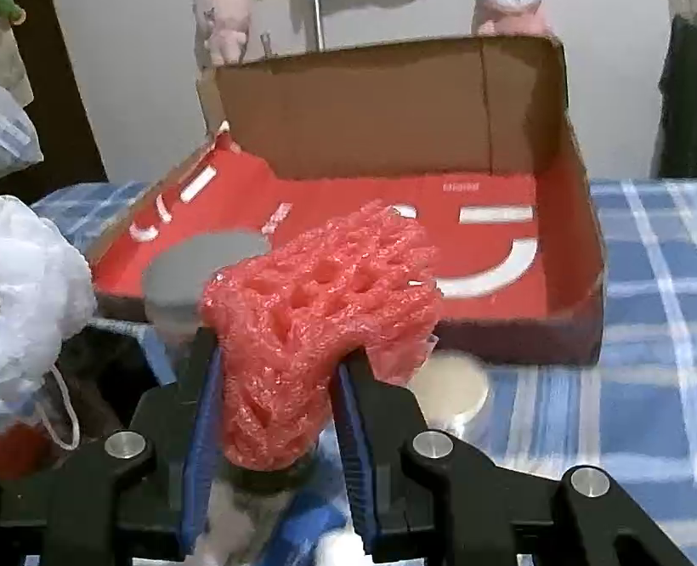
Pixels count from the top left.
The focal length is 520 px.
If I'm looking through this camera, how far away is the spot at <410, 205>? 48.4 centimeters
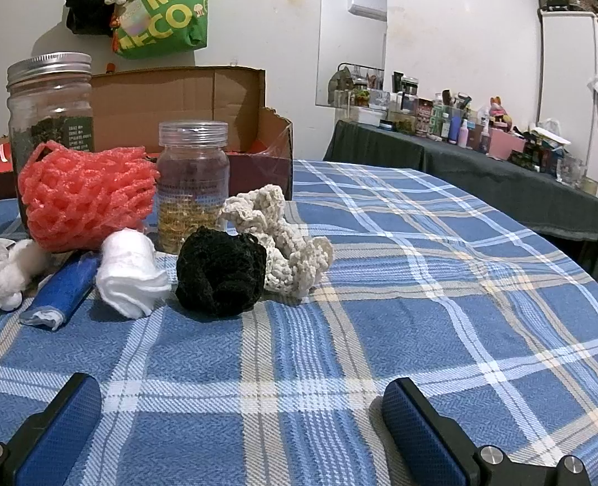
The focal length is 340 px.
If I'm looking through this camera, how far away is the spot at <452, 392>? 11.7 centimeters
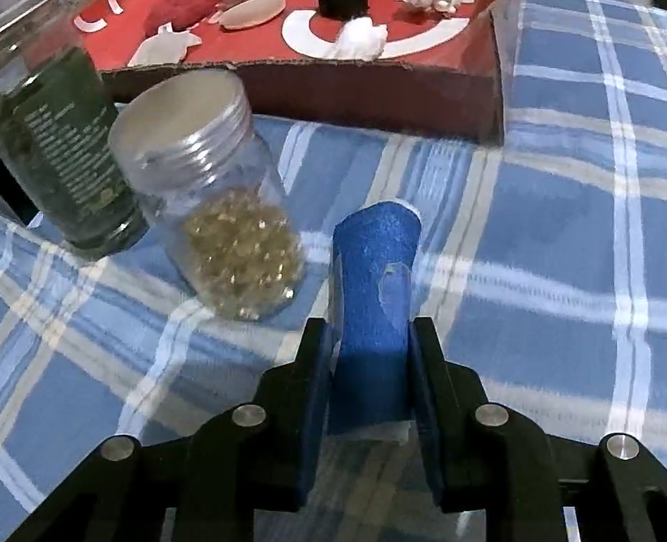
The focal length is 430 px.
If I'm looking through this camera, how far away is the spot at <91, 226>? 17.2 centimeters
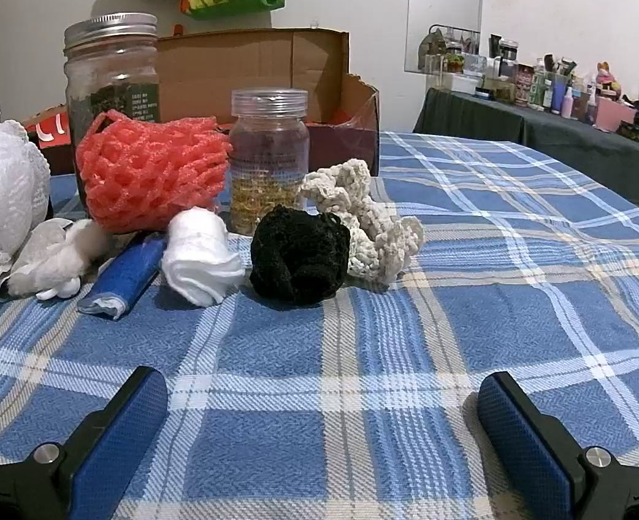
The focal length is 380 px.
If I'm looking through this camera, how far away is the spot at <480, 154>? 42.2 centimeters
